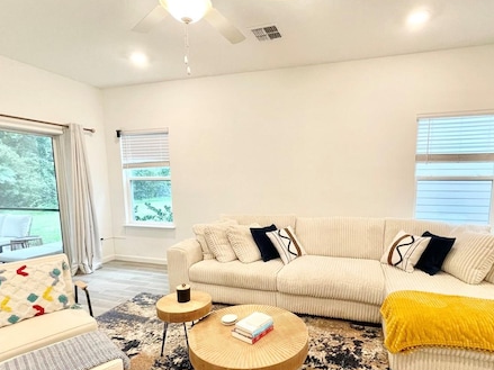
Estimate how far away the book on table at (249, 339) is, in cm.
175.6
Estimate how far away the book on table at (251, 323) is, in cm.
178.9
